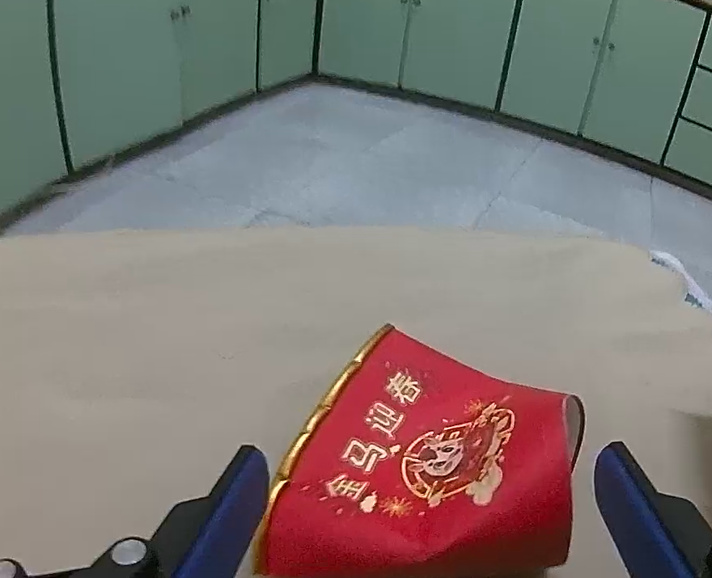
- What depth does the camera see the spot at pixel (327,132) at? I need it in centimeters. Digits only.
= 174.9
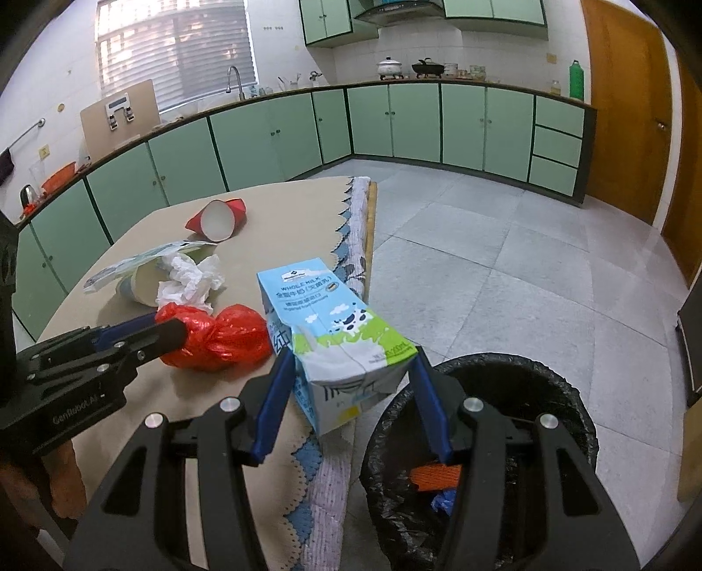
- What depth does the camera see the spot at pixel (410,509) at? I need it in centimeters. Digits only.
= 25.1
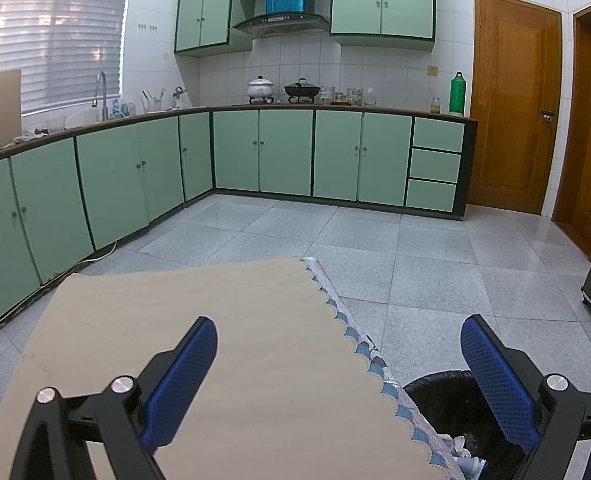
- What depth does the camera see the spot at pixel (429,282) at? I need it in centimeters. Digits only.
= 140.7
